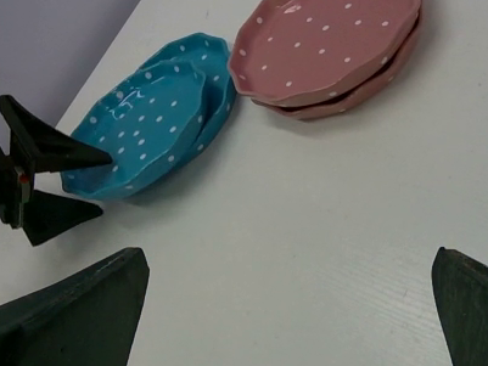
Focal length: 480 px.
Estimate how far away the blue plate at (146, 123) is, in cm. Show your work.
Physical size ≈ 19.4 cm
Edge pixels: (66, 190), (204, 78)
Apparent size = √((204 − 66)² + (190 − 78)²) = 178 px
Depth = focal length × physical size ÷ apparent size = 480 × 19.4 ÷ 178 = 52.3 cm
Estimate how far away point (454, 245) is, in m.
0.325
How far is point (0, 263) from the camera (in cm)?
62.0
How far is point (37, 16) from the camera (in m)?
0.699
